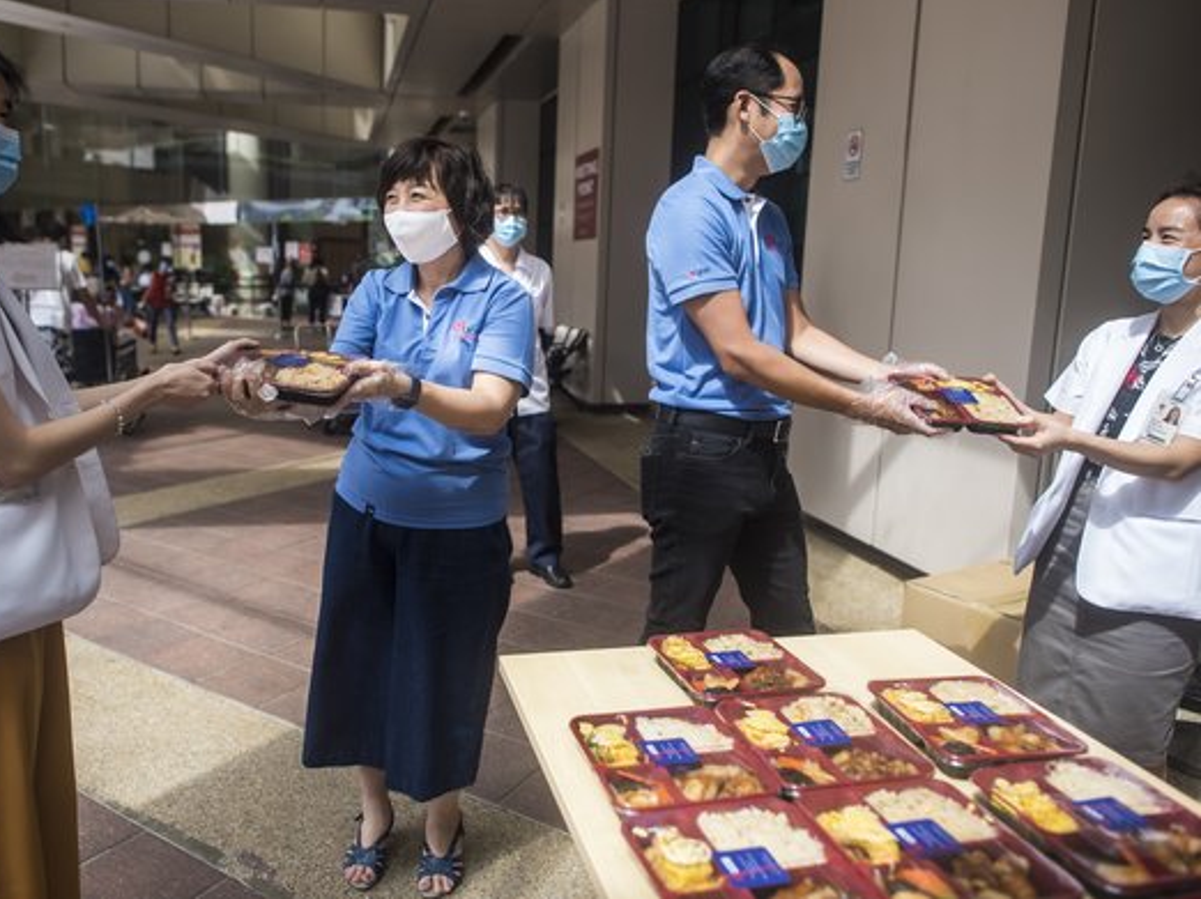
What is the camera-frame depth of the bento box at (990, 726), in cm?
143.1
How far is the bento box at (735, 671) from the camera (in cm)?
160.3
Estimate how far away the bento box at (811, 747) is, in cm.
136.9
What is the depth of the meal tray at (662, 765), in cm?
130.8
